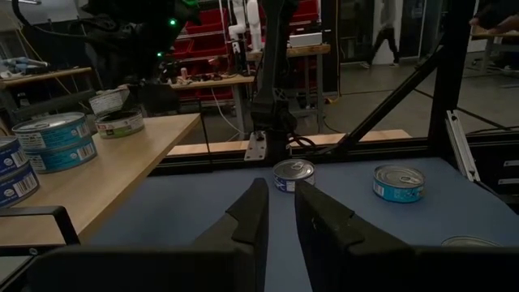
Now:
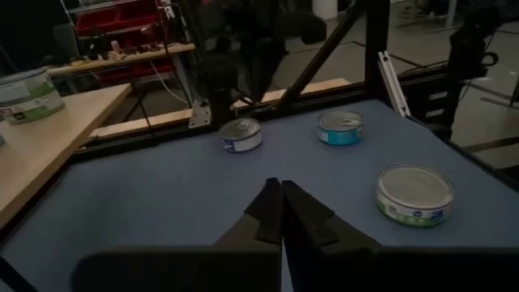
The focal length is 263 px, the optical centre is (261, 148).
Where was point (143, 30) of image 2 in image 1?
[210, 61]
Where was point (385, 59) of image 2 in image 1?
[454, 118]
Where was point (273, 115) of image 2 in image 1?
[328, 159]
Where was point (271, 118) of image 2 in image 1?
[325, 161]
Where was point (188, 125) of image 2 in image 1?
[244, 157]
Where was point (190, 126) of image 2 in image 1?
[245, 158]
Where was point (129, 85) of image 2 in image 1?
[198, 115]
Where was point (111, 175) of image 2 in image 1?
[169, 194]
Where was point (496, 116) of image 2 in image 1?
out of view
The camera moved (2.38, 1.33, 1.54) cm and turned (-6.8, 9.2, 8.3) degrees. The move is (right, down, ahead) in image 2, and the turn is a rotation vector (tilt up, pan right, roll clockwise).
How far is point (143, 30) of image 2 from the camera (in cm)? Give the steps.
Same point in image 1: (210, 61)
Lens distortion: small
With the camera's turn undone = (210, 61) rotated by (6.8, -9.2, -8.3) degrees = (145, 32)
Disparity in x = 145 − 143 = 2 px, too small to triangulate
Depth by eye ≈ 279.3 cm
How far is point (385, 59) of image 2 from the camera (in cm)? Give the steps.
Same point in image 1: (454, 118)
Lens distortion: small
With the camera's turn undone = (454, 118) rotated by (6.8, -9.2, -8.3) degrees = (392, 67)
Disparity in y = 67 − 59 = 8 px, too small to triangulate
Depth by eye ≈ 57.4 cm
